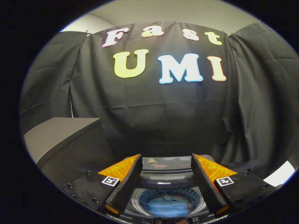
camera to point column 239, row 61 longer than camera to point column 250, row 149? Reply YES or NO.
YES

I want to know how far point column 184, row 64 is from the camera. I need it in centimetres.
around 71.0 centimetres

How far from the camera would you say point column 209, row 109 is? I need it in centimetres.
around 74.1 centimetres

